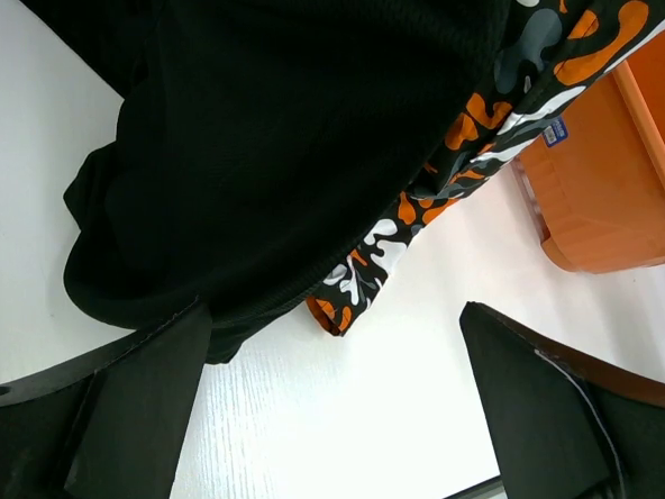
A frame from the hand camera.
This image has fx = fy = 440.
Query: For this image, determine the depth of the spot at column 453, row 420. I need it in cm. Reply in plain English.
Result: The depth of the spot at column 453, row 420 is 40.3 cm.
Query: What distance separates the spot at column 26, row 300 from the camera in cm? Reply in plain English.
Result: The camera sees the spot at column 26, row 300 at a depth of 29.4 cm.
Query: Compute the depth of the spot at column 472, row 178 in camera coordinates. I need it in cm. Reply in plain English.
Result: Measured from the camera, the spot at column 472, row 178 is 31.9 cm away.
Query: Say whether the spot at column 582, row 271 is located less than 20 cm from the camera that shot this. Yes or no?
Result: No.
